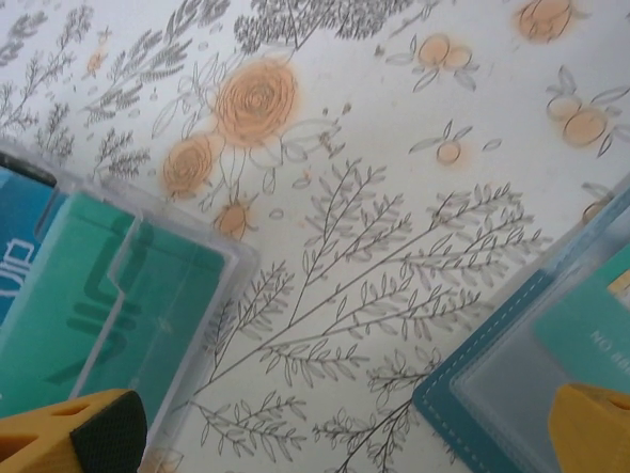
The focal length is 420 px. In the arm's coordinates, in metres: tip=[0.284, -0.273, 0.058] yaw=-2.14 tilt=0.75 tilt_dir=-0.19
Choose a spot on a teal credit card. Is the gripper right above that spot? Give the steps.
Teal credit card: at (613, 332)
Where the gripper would land: (396, 391)
Gap right in the image ≈ 0.064 m
Gap up in the image ≈ 0.017 m
Image right, in the arm's axes = (cos(yaw), sin(yaw)) = (cos(-2.14), sin(-2.14)) = (-0.539, -0.842)
Image up, in the arm's axes = (-sin(yaw), cos(yaw)) = (0.842, -0.539)
Move = gap right · image right + gap up · image up = 0.064 · (-0.539, -0.842) + 0.017 · (0.842, -0.539) = (-0.020, -0.063) m
New position = tip + move = (0.284, -0.273) + (-0.020, -0.063) = (0.264, -0.336) m
Distance to move = √((-0.020)² + (-0.063)²) = 0.066 m
Lined up (within 0.02 m)? 0.066 ≥ 0.02, so no
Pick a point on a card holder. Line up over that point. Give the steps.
Card holder: at (487, 398)
Where the gripper would land: (396, 391)
Gap right in the image ≈ 0.029 m
Gap up in the image ≈ -0.001 m
Image right, in the arm's axes = (cos(yaw), sin(yaw)) = (cos(-2.14), sin(-2.14)) = (-0.539, -0.842)
Image up, in the arm's axes = (-sin(yaw), cos(yaw)) = (0.842, -0.539)
Move = gap right · image right + gap up · image up = 0.029 · (-0.539, -0.842) + (-0.001) · (0.842, -0.539) = (-0.016, -0.024) m
New position = tip + move = (0.284, -0.273) + (-0.016, -0.024) = (0.268, -0.297) m
Distance to move = √((-0.016)² + (-0.024)²) = 0.029 m
Lined up to begin with (within 0.02 m)? 0.029 ≥ 0.02, so no
